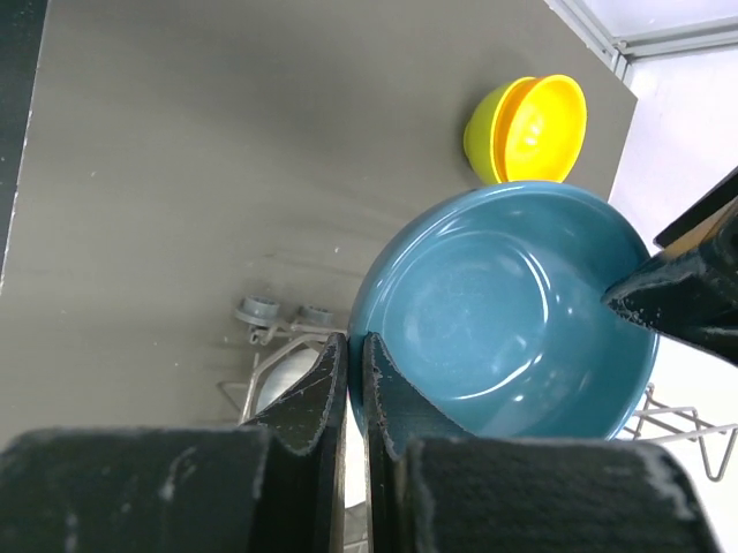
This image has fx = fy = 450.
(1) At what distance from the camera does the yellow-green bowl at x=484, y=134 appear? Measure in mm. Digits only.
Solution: 411
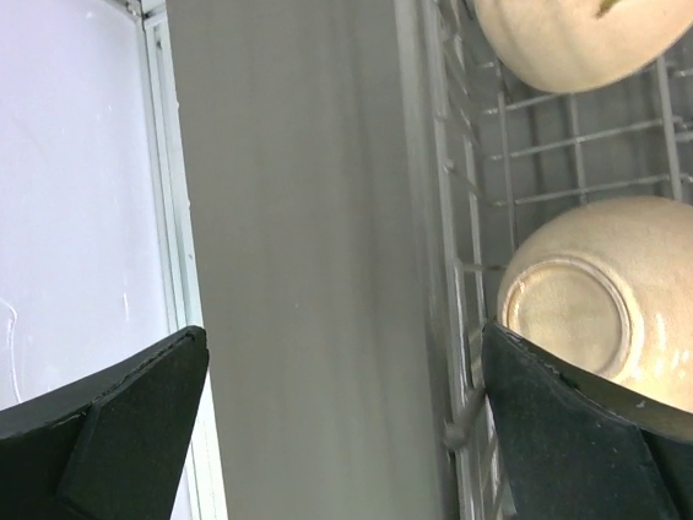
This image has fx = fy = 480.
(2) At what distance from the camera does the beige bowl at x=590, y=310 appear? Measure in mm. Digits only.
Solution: 216
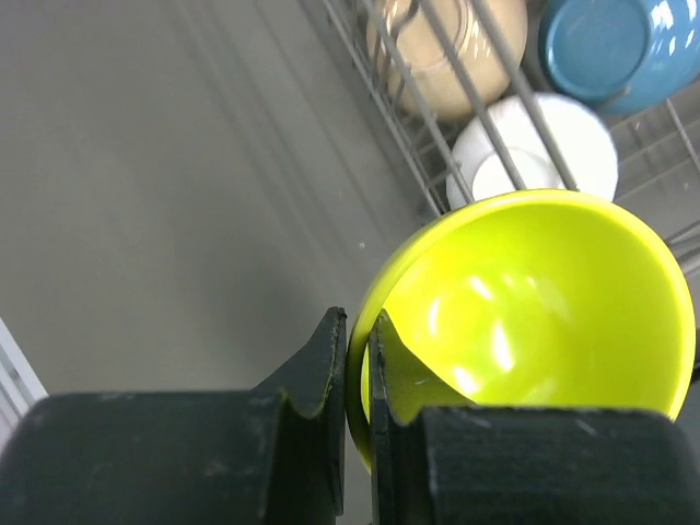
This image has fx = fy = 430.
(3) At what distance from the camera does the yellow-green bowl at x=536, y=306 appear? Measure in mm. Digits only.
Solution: 173
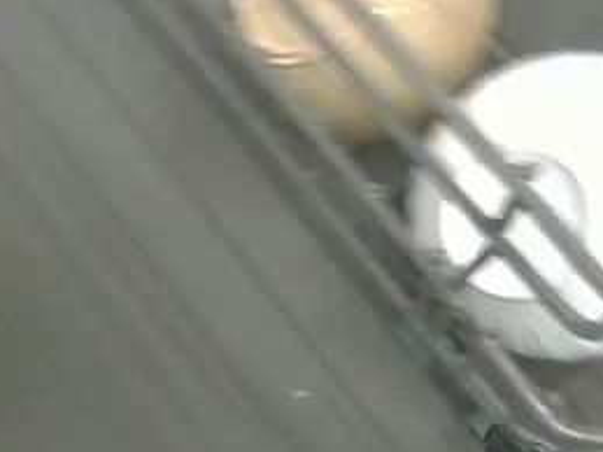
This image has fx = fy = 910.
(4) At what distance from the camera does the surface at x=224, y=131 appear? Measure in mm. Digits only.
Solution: 475
